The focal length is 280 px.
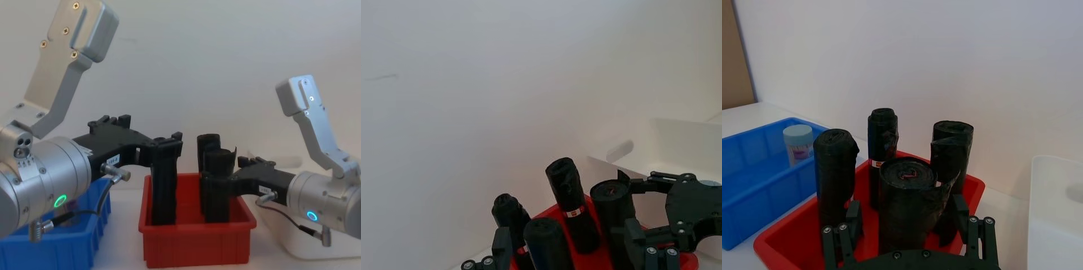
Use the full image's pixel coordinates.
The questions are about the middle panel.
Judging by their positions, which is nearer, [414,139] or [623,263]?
[623,263]

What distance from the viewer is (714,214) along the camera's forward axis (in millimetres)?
235

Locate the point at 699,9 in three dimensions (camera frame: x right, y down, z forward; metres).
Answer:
(0.408, -0.327, 0.703)

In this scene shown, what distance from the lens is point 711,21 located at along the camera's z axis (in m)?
0.73

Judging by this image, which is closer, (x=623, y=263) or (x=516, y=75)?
(x=623, y=263)

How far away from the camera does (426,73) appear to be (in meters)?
0.45

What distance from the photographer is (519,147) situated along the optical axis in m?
0.54

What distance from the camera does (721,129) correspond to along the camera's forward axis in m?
0.47

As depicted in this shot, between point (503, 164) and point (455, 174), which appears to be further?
point (503, 164)

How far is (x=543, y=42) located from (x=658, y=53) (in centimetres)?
30.8

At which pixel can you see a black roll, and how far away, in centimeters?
(551, 254), 27.1 centimeters

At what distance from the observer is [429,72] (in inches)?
17.70

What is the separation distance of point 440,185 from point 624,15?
1.655 feet

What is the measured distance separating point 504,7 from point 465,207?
359 millimetres

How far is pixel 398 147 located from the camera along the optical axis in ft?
1.46

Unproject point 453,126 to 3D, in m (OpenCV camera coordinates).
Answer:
(-0.146, -0.014, 0.478)

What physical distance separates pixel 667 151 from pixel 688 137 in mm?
66

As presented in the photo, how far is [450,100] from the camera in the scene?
0.47 metres
